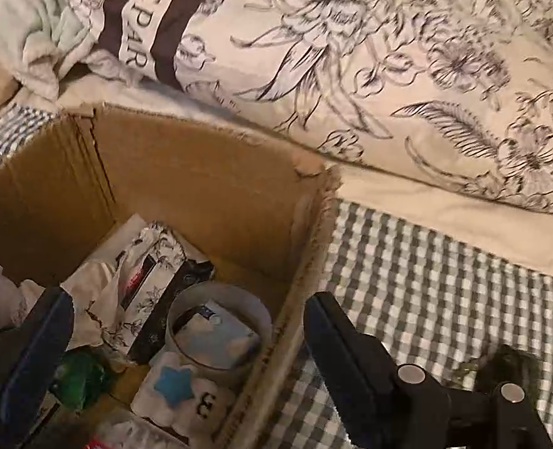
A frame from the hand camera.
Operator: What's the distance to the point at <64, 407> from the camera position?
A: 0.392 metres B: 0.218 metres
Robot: B
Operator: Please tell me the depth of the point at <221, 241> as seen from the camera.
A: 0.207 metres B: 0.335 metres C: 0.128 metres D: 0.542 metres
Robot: B
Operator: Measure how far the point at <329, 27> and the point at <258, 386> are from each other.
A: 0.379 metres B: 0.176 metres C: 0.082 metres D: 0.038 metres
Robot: A
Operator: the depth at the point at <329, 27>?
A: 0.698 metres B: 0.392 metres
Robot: B
